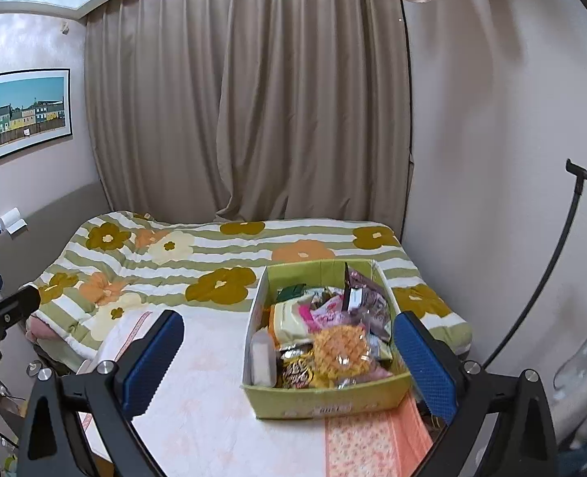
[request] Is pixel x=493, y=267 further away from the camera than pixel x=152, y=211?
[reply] No.
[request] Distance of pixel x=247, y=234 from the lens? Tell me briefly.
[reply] The camera sees pixel x=247, y=234 at a depth of 54.2 in.
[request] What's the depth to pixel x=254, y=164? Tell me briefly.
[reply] The camera sees pixel x=254, y=164 at a depth of 58.3 in.
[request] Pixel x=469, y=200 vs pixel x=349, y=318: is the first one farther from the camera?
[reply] Yes.
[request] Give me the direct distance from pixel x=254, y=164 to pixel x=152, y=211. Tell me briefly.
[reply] The estimated distance from pixel x=152, y=211 to pixel x=254, y=164 is 34.6 in.
